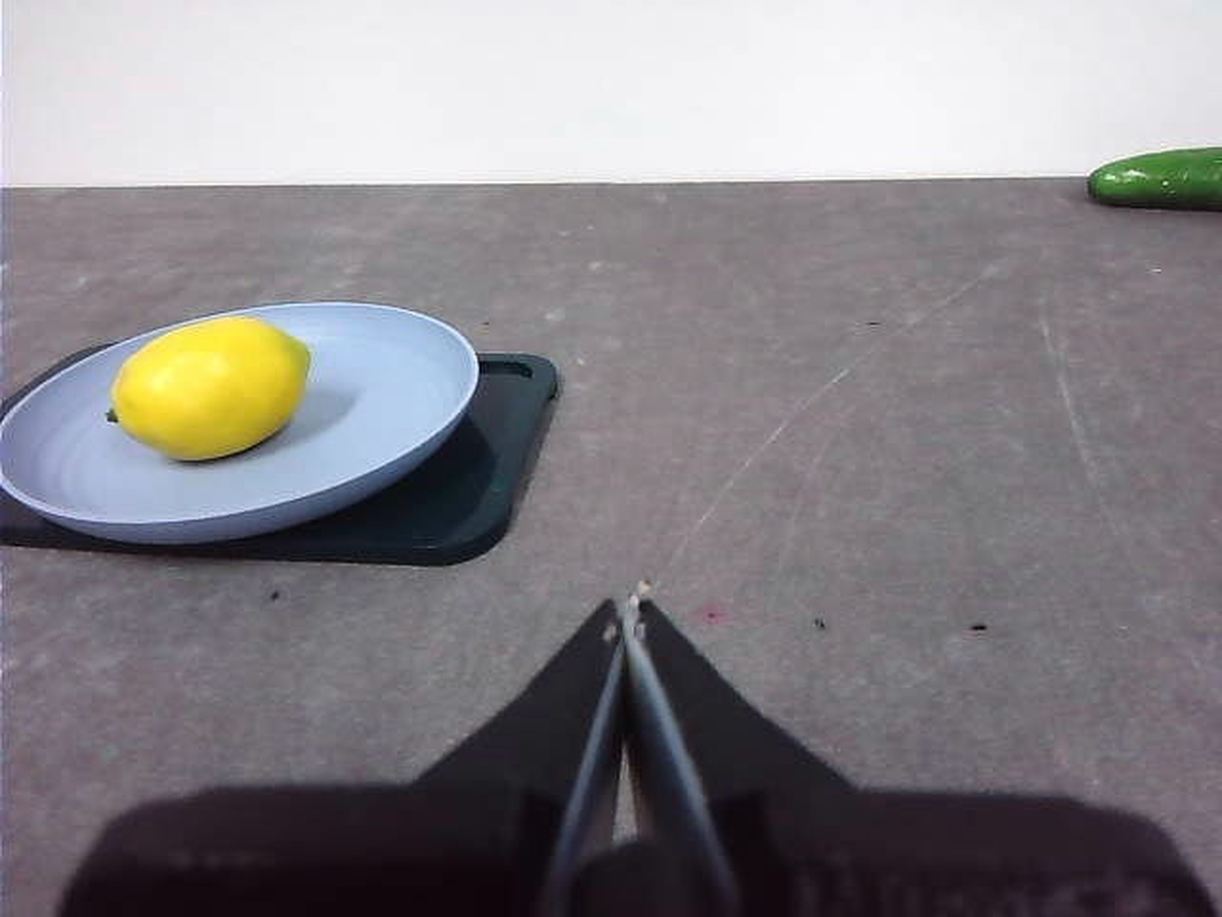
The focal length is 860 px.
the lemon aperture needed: 0.056 m
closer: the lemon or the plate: the lemon
